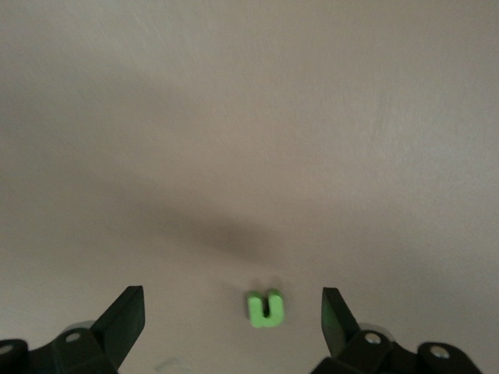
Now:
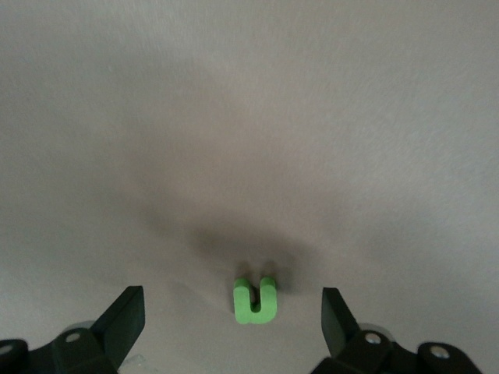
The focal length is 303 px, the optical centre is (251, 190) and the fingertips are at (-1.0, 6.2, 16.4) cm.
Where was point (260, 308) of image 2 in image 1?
[271, 313]
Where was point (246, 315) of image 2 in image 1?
[259, 320]
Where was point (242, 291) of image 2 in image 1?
[254, 300]
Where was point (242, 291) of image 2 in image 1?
[255, 301]
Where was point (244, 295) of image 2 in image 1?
[256, 303]
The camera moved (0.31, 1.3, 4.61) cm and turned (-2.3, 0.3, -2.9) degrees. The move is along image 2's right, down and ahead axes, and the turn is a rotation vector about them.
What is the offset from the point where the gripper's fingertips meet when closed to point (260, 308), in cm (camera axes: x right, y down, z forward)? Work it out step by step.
In image 1: (271, 313)
Lens distortion: small
Without the rotation = (271, 313) rotated by (2.3, -0.3, 2.9) degrees = (263, 300)
Disparity in y = 300 − 308 = -8 px, too small to triangulate
Estimated depth ≈ 16.4 cm
Right of the camera = (x − centre x) × depth / focal length = (260 − 251) × 16.4 / 303 = 0.5 cm
Down from the camera = (y − centre y) × depth / focal length = (308 − 190) × 16.4 / 303 = 6.4 cm
Offset = (right, down, depth) − fingertips = (0.5, 6.4, 16.4) − (-1.0, 6.2, 16.4) = (1.5, 0.2, 0.0) cm
Would the fingertips close on that exact spot? yes
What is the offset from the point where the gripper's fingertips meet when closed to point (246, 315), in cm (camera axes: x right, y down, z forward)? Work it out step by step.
In image 1: (259, 320)
Lens distortion: small, but there's too little parallax to triangulate reliably
Estimated depth ≈ 16.3 cm
Right of the camera = (x − centre x) × depth / focal length = (246 − 251) × 16.3 / 303 = -0.3 cm
Down from the camera = (y − centre y) × depth / focal length = (315 − 190) × 16.3 / 303 = 6.7 cm
Offset = (right, down, depth) − fingertips = (-0.3, 6.7, 16.3) − (-1.0, 6.2, 16.4) = (0.7, 0.5, -0.1) cm
Would the fingertips close on that exact spot? yes
